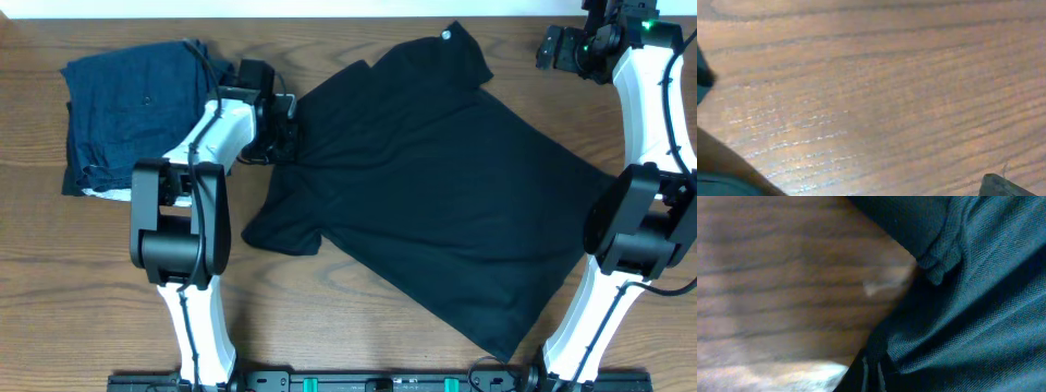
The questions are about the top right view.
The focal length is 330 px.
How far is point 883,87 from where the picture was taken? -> about 240 mm
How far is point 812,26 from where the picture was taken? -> about 239 mm
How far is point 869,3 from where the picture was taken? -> about 241 mm
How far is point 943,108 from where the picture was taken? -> about 242 mm
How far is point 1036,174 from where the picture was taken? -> about 243 mm
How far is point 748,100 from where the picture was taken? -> about 235 mm
